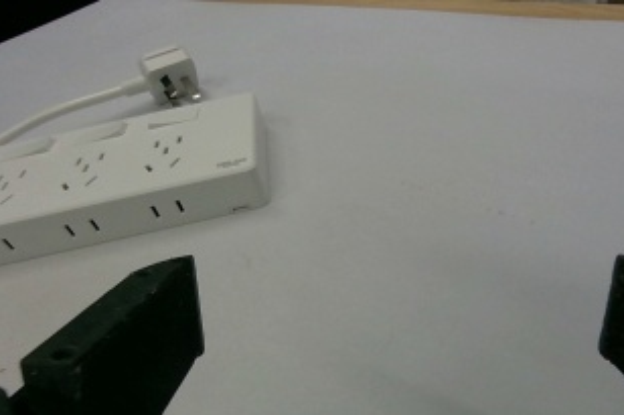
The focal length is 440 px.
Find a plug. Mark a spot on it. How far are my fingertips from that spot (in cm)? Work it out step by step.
Where the fingertips would meet: pixel (394, 268), depth ~ 11.2 cm
Plug: pixel (169, 67), depth ~ 31.2 cm
Forward = object depth - fingertip depth = 31.2 - 11.2 = 20.0 cm
Right of the fingertips ~ -14.5 cm
Down from the fingertips ~ -13.1 cm
Distance = sqrt(forward**2 + right**2 + down**2) = sqrt(20.0**2 + (-14.5)**2 + (-13.1)**2) = 28.0 cm
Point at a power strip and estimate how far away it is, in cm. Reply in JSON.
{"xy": [96, 185], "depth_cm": 22.1}
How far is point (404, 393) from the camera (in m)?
0.148
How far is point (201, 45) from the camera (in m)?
0.417
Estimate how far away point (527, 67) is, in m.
0.295
